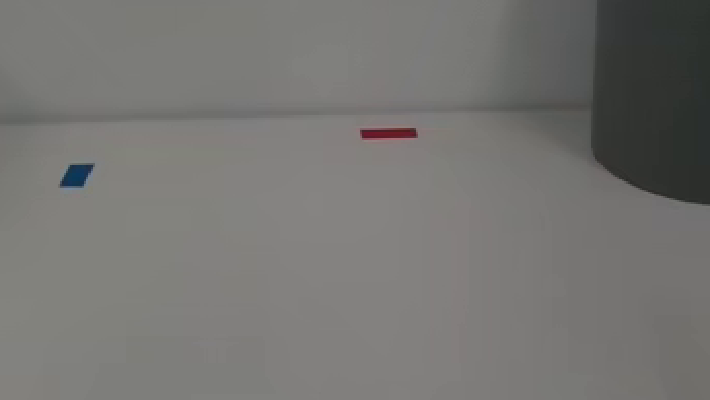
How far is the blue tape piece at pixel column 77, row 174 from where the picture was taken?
61.3 centimetres

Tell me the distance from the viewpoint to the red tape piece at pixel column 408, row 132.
66.6 centimetres

